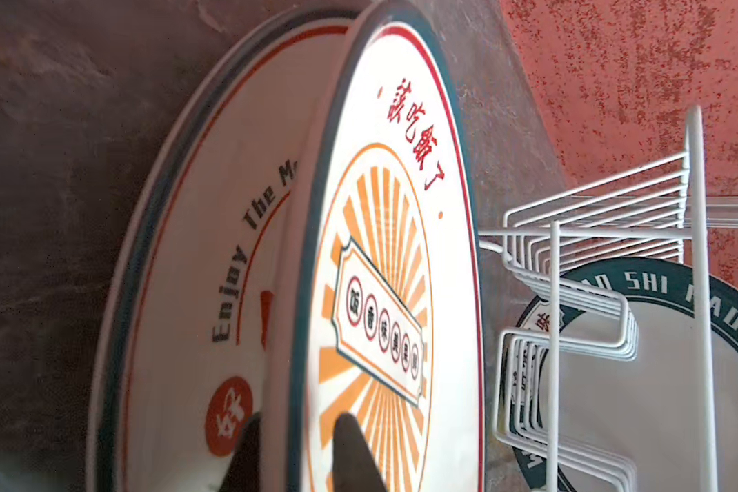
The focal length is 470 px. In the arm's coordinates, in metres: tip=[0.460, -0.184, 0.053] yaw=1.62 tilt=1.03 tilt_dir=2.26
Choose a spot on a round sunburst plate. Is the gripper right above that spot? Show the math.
Round sunburst plate: at (392, 268)
Spot straight below the gripper: (196, 409)
Offset right in the image ≈ 0.073 m
Offset up in the image ≈ 0.025 m
Image right, in the arm's axes = (cos(yaw), sin(yaw)) = (cos(1.62), sin(1.62)) = (-0.049, 0.999)
Image up, in the arm's axes = (-sin(yaw), cos(yaw)) = (-0.999, -0.049)
Move = offset right × image right + offset up × image up = 0.073 × (-0.049, 0.999) + 0.025 × (-0.999, -0.049) = (-0.029, 0.072) m
Target = tip + move = (0.460, -0.184) + (-0.029, 0.072) = (0.431, -0.112) m
Length of the move = √((-0.029)² + 0.072²) = 0.078 m
Lined up (within 0.02 m)? 0.078 ≥ 0.02, so no
